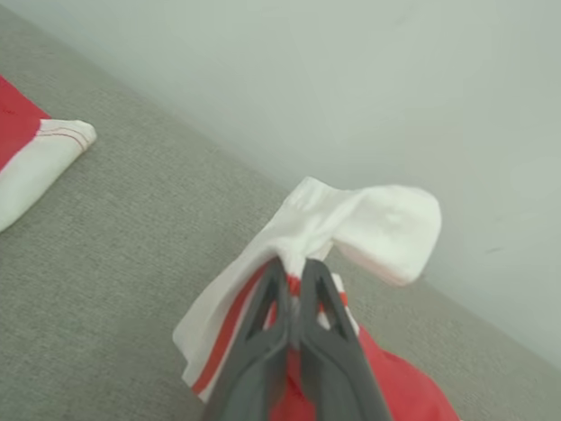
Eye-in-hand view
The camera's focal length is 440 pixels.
How far away from the viewer does the surface at 36,383 sit? Roughly is fine. Use a full sentence.
Along the camera's viewing axis, the surface at 36,383 is 16 cm out.
distance from the surface at 150,250 to the surface at 29,127? Roughly is fine. Use a full sentence.
The direct distance between the surface at 150,250 and the surface at 29,127 works out to 9 cm.
Is the surface at 126,405 farther from the camera than the surface at 150,250?
No.
depth from camera for the surface at 179,252
Roughly is fine. Use a full sentence.
From where the picture was taken, the surface at 179,252 is about 24 cm away.
Of the surface at 552,171 and the surface at 29,127, which is a longer way from the camera? Use a full sentence.
Ranking the surface at 552,171 and the surface at 29,127 by depth, the farther comes out as the surface at 552,171.
Roughly how far is the surface at 552,171 from the surface at 36,383 in the actual scene? Roughly is fine. Use a full sentence.
As the crow flies, the surface at 552,171 to the surface at 36,383 is 46 cm.
